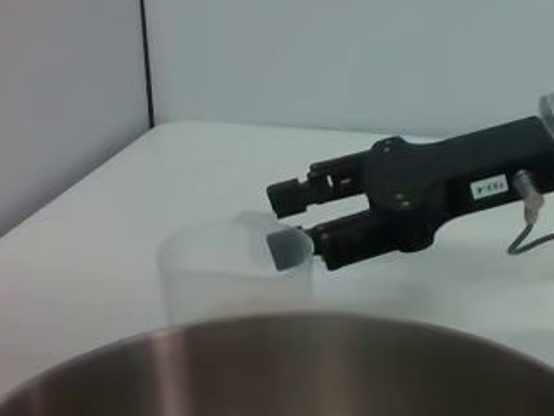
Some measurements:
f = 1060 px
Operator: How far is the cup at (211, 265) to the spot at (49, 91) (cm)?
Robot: Approximately 30.7 cm
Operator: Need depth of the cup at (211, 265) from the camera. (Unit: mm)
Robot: Approximately 485 mm
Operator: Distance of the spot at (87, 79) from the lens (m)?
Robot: Approximately 0.793 m
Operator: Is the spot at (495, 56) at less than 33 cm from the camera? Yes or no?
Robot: No
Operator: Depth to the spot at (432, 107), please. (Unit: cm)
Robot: Approximately 84.3 cm
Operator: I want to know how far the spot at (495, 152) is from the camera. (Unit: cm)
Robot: Approximately 49.4 cm
